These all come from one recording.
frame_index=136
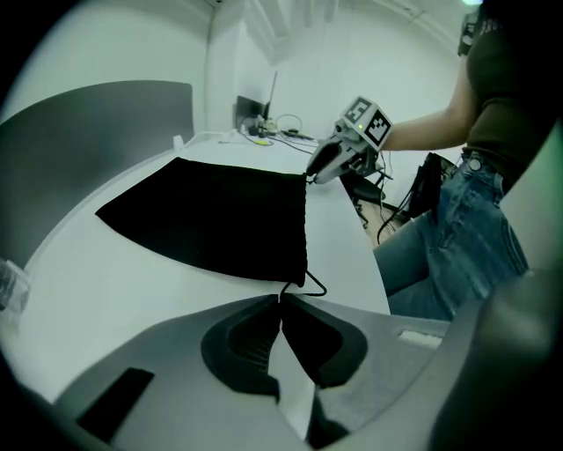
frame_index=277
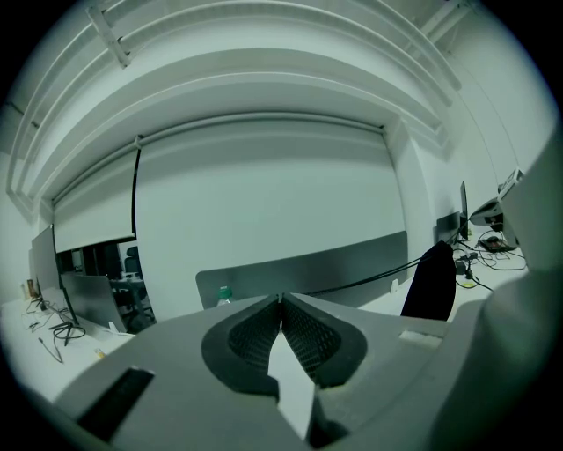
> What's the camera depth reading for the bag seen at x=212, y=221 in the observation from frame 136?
160mm
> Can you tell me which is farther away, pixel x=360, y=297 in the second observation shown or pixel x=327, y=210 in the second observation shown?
Pixel x=327, y=210 in the second observation shown
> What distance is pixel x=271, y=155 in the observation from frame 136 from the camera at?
431mm
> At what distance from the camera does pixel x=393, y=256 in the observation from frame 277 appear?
433mm
